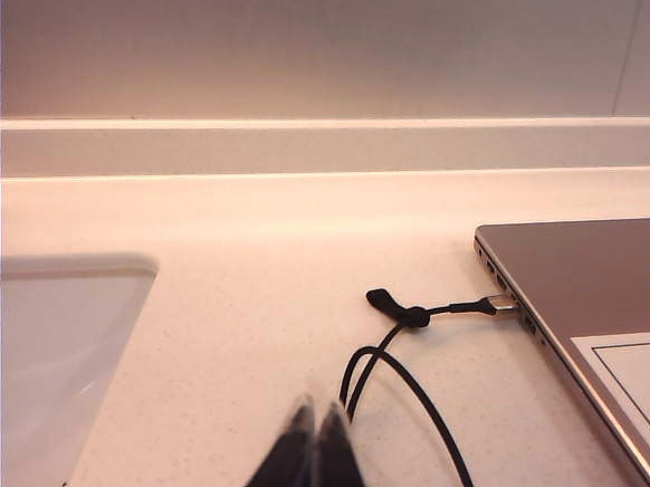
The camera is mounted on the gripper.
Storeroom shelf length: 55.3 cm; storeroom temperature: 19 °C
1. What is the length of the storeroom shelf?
The storeroom shelf is 55.3 cm long.
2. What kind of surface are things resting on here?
They are resting on a pale, speckled countertop.
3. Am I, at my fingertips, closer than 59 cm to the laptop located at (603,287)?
Yes
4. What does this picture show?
A closed laptop with a black cable plugged into its side sits on a pale speckled countertop, with the tips of a dark gripper at the bottom edge.
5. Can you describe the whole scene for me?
A closed grey laptop lies at the right on a light, speckled countertop, with a black cable plugged into its side and a black strap around the cable. On the left is part of a white recessed basin, and a raised ledge runs along the back in front of a plain wall. The dark tips of a gripper reach in from the bottom.
